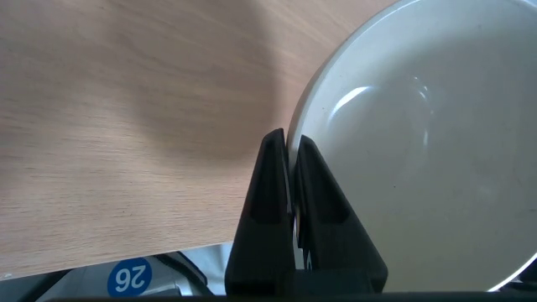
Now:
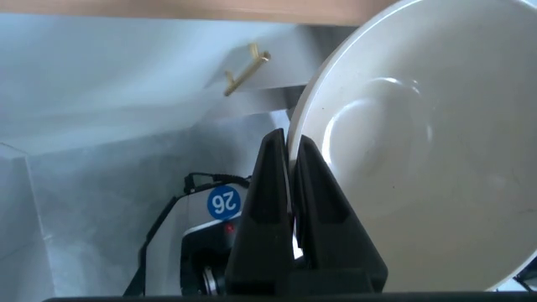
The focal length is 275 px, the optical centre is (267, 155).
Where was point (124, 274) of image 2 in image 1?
out of view
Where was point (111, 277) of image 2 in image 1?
out of view
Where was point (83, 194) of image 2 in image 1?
out of view
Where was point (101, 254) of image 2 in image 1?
out of view
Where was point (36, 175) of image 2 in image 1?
out of view
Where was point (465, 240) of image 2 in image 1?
out of view
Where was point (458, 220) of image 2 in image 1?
out of view
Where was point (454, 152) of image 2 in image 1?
out of view
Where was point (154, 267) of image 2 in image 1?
out of view
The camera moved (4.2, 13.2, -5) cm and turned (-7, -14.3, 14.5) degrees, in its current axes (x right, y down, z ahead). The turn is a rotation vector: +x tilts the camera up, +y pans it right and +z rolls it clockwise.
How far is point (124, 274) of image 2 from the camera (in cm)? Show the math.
In image 1: out of view, so can't triangulate
Depth ≈ 83.0 cm
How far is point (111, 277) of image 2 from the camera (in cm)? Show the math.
In image 1: out of view, so can't triangulate
Depth ≈ 81.3 cm
